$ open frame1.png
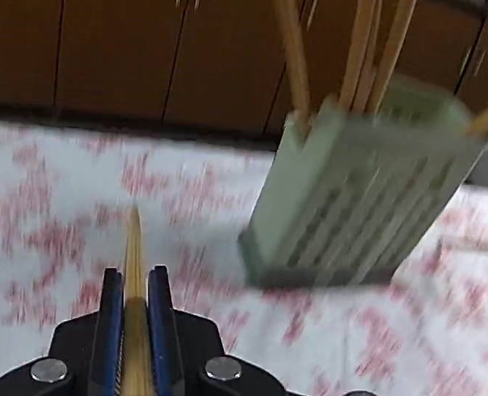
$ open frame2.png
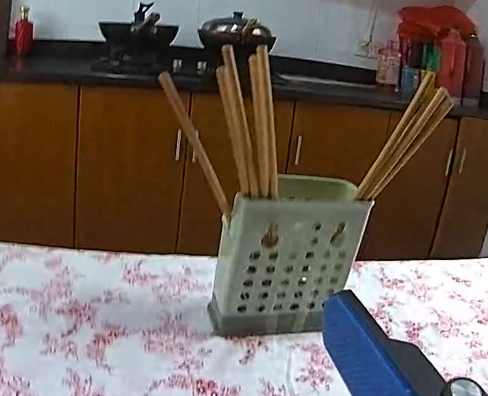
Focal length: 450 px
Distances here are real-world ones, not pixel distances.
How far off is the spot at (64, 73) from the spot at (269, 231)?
1.261 meters

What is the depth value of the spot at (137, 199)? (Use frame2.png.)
1.572 meters

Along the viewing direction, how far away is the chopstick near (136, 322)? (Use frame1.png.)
0.116 meters

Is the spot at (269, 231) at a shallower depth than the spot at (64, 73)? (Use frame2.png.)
yep

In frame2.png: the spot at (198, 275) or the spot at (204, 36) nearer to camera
the spot at (198, 275)

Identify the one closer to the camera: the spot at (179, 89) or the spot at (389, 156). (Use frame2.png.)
the spot at (389, 156)

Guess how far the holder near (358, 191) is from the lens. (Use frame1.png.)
0.266 meters

